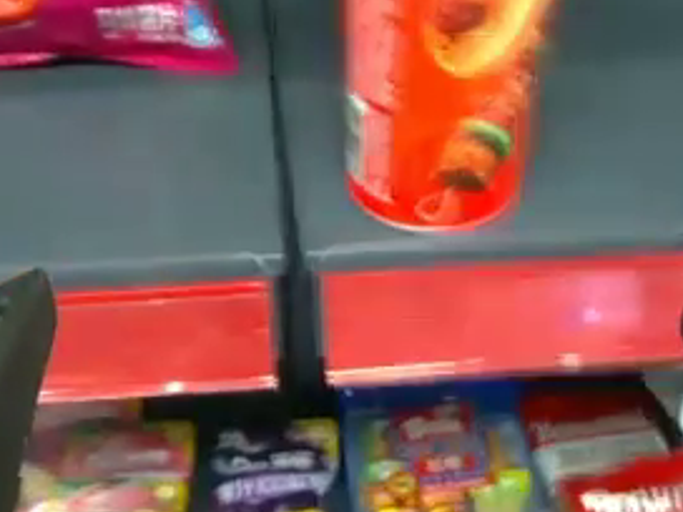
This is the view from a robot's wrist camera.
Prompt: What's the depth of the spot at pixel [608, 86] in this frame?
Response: 39.9 cm

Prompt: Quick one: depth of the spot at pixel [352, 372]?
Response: 29.2 cm

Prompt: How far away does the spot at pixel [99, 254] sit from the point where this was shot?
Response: 28.7 cm

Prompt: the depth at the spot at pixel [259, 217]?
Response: 30.9 cm

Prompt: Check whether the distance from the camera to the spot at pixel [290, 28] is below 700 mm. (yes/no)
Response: Yes

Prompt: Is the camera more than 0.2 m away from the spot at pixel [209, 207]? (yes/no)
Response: Yes

